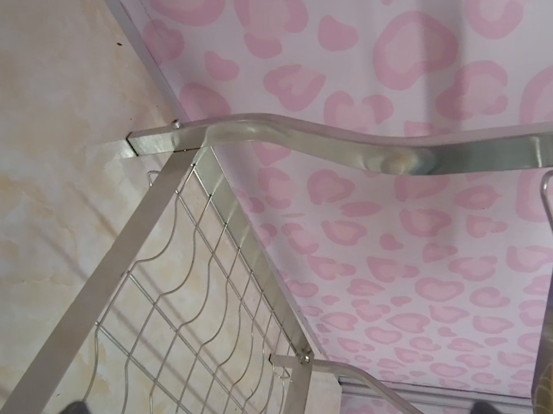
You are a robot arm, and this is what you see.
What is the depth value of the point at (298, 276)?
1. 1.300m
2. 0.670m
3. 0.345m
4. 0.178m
2
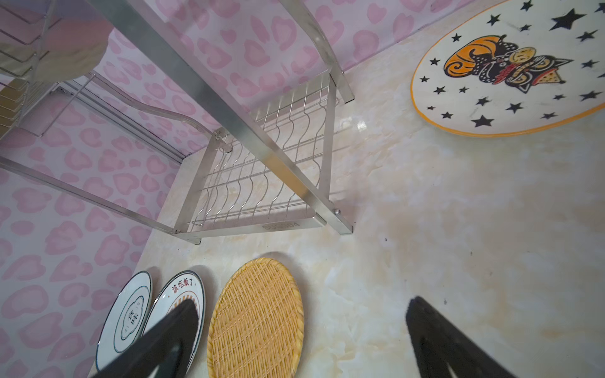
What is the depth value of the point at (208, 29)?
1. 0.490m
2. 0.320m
1
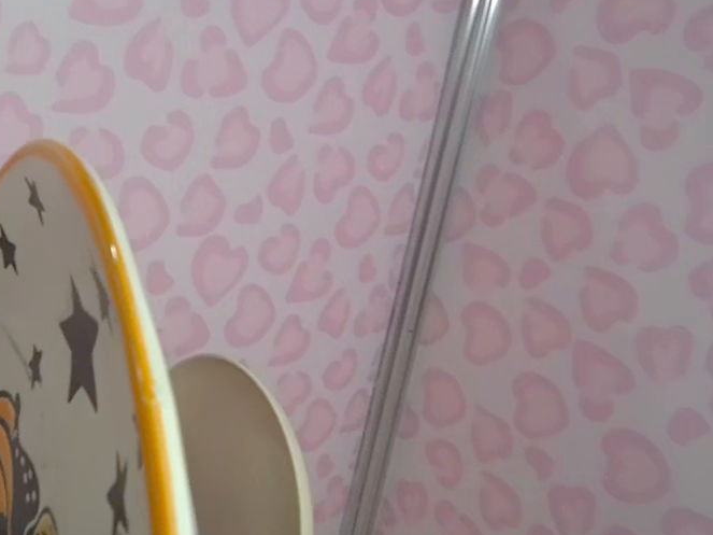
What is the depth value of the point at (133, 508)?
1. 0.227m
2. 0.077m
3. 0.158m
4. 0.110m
4
